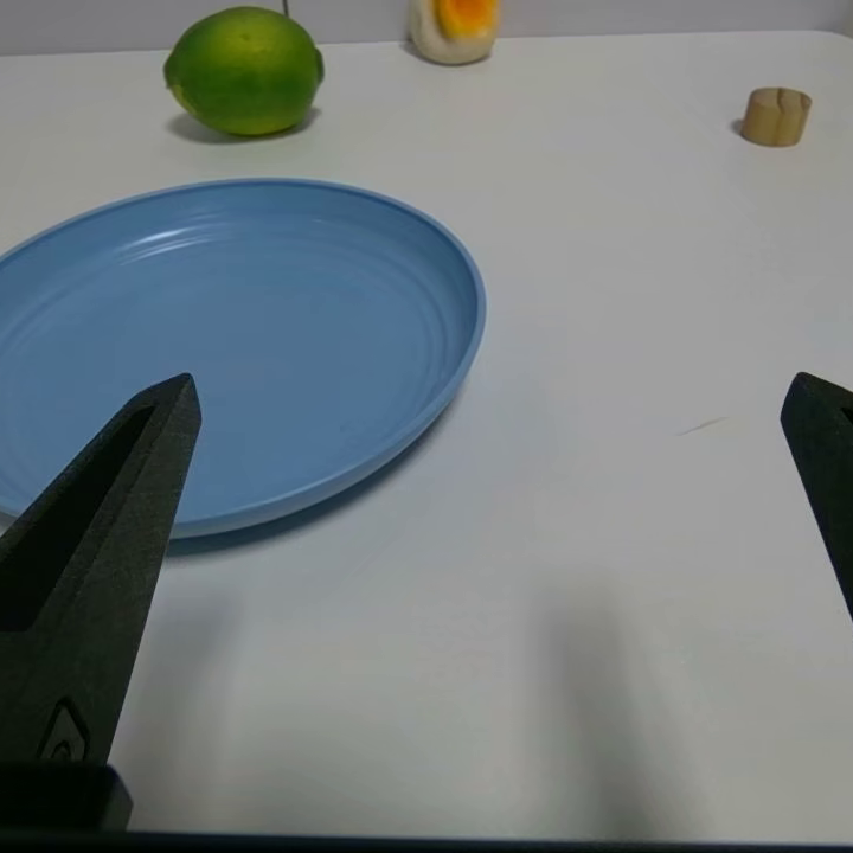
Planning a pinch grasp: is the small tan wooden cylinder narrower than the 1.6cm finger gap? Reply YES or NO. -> NO
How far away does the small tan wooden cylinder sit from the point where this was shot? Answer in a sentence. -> The range from the camera to the small tan wooden cylinder is 40.7cm.
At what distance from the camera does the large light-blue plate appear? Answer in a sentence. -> Relative to the camera, the large light-blue plate sits at a depth of 31.8cm.
